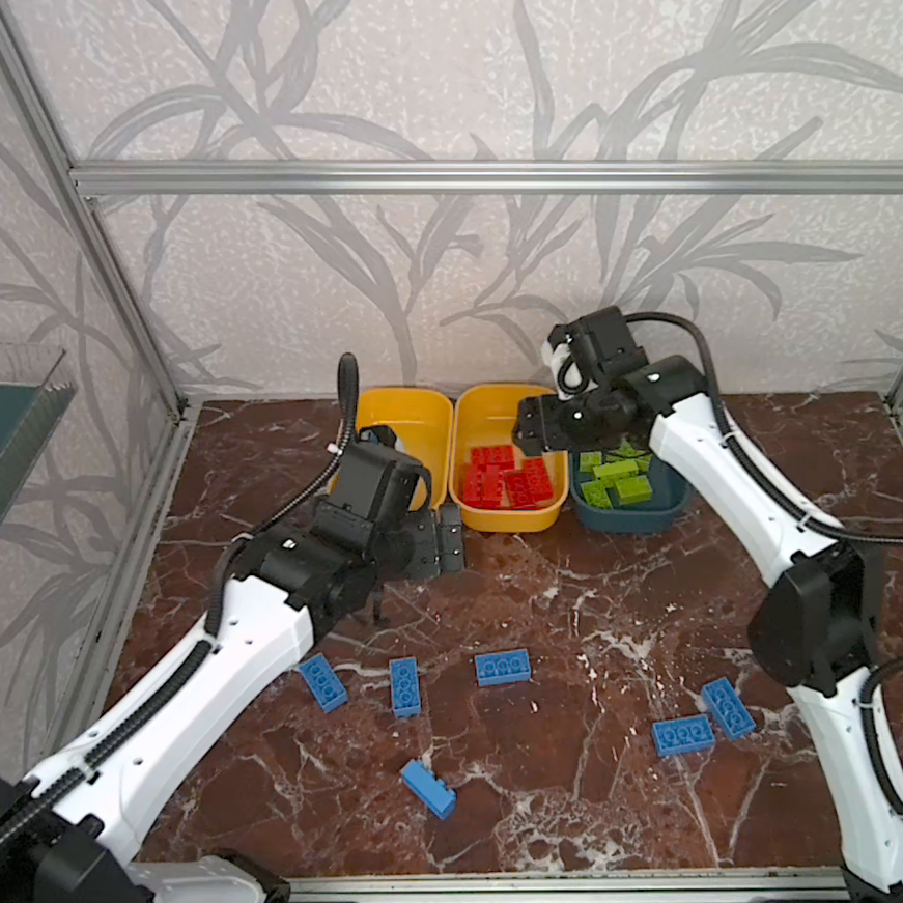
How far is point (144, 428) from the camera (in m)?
1.210
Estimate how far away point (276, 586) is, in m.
0.530
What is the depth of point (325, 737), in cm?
88.8
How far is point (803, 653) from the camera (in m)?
0.601
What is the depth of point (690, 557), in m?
1.044
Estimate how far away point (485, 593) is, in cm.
100.6
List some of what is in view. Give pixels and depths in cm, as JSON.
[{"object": "teal bin", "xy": [650, 517], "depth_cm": 107.7}]
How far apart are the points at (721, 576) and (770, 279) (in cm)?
44.1
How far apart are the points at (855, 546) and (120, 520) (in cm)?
99.8
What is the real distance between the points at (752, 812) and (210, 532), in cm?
77.8
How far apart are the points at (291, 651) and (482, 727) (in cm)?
42.8
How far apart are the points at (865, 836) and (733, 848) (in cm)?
19.7
